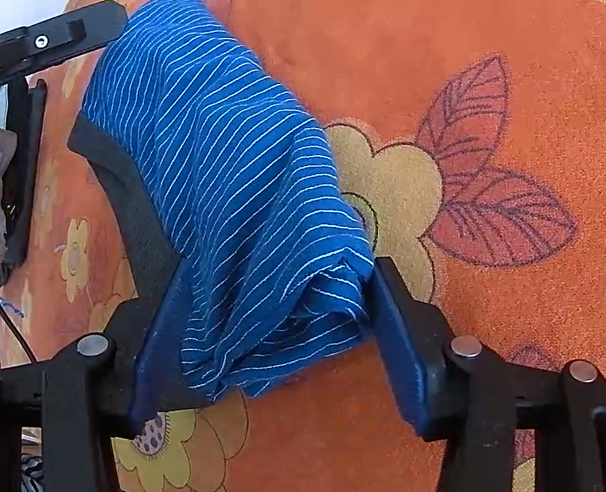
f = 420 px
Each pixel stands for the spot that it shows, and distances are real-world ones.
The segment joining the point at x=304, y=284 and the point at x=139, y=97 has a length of 5.1 in.
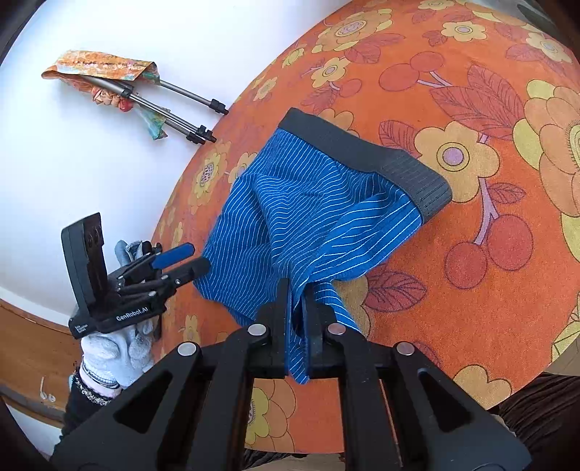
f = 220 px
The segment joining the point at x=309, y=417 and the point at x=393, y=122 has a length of 10.4 in.
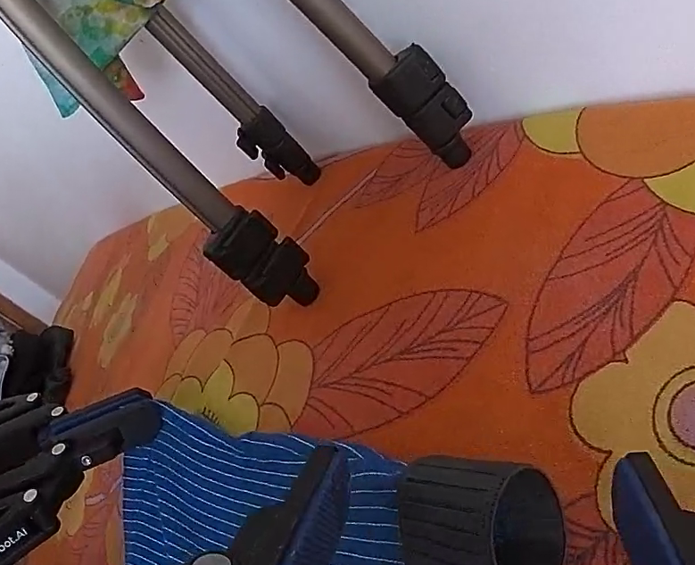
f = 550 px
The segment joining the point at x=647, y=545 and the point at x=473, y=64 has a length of 7.3 in.
